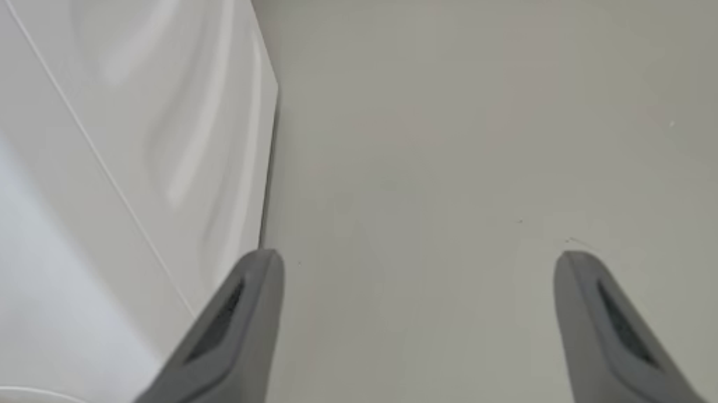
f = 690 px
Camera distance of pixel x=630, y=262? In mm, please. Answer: Pixel x=630, y=262 sits about 540 mm away.
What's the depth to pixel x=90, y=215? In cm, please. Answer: I'd say 33.1 cm.
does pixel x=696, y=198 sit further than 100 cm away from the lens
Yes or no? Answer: no
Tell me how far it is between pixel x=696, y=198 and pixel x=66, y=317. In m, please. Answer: I get 0.497 m.
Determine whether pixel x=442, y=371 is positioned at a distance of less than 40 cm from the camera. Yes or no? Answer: no
